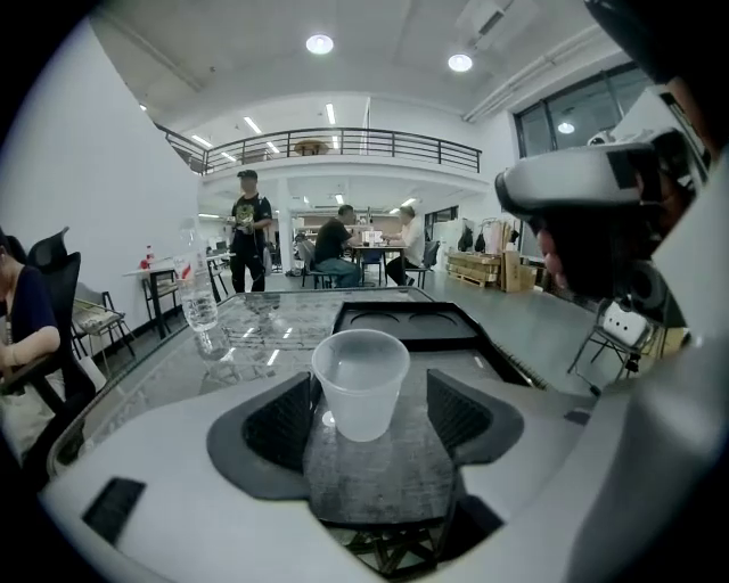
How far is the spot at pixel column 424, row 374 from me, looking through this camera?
0.6 feet
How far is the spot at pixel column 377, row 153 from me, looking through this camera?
11.8 feet
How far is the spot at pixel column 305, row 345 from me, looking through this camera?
0.9 feet
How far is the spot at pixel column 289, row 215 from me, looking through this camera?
11.8 feet
